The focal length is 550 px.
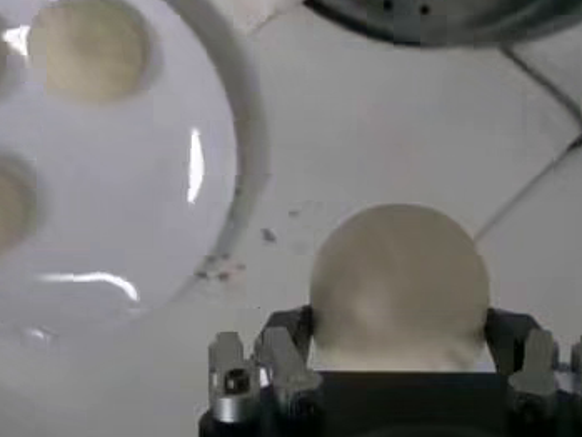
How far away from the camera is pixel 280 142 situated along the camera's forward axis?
0.51m

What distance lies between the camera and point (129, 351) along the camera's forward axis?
548 millimetres

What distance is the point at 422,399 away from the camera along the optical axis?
15.6 centimetres

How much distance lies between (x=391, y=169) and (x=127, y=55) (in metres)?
0.25

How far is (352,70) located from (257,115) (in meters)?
0.10

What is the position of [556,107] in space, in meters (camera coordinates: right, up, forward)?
(0.270, 0.113, 0.526)

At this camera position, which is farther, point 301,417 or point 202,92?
point 202,92

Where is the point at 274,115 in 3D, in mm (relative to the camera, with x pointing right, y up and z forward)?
(-13, 92, 498)

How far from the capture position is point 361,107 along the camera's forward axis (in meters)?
0.50

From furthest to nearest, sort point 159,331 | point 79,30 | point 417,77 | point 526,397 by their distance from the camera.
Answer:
point 159,331 → point 417,77 → point 79,30 → point 526,397

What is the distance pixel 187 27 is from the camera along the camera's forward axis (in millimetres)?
440

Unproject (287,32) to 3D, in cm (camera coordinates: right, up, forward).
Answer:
(-0.2, 16.1, 47.7)

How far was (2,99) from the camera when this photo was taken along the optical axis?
46.5 cm

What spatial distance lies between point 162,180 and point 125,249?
0.226 feet

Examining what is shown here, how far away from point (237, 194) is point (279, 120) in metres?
0.08

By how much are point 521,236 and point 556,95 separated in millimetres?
148

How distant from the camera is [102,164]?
48.7cm

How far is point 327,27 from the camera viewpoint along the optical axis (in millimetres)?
480

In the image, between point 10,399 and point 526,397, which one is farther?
point 10,399

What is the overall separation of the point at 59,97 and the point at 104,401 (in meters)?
0.28

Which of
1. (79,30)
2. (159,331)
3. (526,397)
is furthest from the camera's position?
(159,331)

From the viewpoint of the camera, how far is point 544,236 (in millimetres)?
560

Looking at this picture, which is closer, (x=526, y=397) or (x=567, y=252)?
(x=526, y=397)
